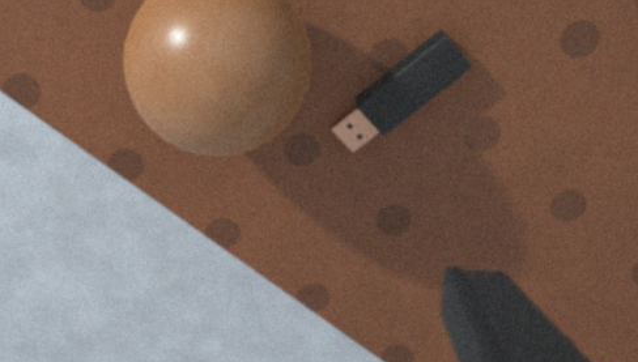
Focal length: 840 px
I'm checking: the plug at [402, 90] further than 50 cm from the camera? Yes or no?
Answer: No
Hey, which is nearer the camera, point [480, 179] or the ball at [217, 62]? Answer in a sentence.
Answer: In this photo, of point [480, 179] and the ball at [217, 62], the one closer to the camera is the ball at [217, 62].
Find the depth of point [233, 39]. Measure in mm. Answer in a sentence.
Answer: The camera is separated from point [233, 39] by 223 mm.
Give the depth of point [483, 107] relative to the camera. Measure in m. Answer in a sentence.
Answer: The camera sees point [483, 107] at a depth of 0.295 m.
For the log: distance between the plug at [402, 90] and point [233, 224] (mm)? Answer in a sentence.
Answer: The segment joining the plug at [402, 90] and point [233, 224] has a length of 80 mm.
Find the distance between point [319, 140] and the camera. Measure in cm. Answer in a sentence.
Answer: Relative to the camera, point [319, 140] sits at a depth of 29.6 cm.
